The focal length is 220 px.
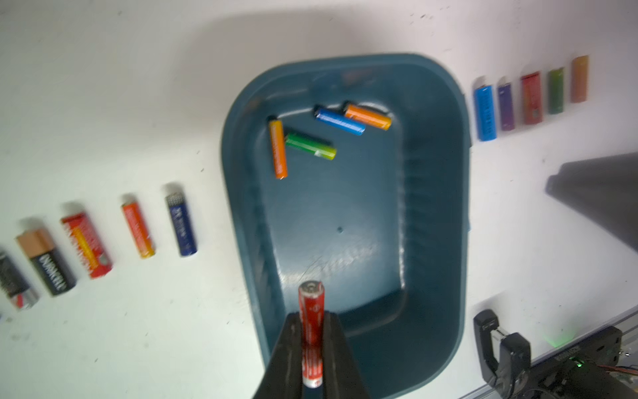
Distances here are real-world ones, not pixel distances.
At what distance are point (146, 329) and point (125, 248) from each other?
7.3 centimetres

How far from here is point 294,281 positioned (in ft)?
0.713

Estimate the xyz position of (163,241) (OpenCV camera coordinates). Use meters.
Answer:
(-0.127, 0.035, 0.186)

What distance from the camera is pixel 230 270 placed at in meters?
0.203

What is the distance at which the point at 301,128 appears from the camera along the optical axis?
18.9cm

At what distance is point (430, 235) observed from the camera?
202 millimetres

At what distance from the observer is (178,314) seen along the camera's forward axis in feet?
0.659

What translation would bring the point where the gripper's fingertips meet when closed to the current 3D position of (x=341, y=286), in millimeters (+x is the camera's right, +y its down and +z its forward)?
(26, 35, 134)

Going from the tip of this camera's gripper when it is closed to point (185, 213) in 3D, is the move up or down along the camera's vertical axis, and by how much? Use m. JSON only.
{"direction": "up", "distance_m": 0.038}

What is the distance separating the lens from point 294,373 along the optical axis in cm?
6.4

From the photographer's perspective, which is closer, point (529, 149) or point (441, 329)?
point (441, 329)

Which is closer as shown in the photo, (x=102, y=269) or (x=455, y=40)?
(x=102, y=269)

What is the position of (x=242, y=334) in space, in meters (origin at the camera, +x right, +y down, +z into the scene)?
(-0.072, 0.126, 0.218)

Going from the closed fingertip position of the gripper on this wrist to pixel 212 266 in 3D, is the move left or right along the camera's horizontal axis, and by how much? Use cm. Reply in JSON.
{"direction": "left", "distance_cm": 9.2}

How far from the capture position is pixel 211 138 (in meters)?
0.178

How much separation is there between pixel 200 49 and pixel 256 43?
0.136 ft

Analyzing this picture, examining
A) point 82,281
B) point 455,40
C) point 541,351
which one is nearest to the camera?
point 82,281

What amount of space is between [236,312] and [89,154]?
0.548ft

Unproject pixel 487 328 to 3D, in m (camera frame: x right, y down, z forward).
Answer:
(0.213, 0.152, 0.277)

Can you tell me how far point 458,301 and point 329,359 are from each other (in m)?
0.168

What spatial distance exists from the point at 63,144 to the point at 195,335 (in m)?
0.177

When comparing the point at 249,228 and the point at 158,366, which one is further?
the point at 158,366

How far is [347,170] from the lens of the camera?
0.205 metres

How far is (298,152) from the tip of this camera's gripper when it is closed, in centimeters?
13.1

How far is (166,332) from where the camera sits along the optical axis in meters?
0.202

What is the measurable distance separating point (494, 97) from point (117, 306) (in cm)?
39.5

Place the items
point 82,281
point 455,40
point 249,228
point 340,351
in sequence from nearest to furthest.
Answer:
point 340,351 < point 249,228 < point 82,281 < point 455,40
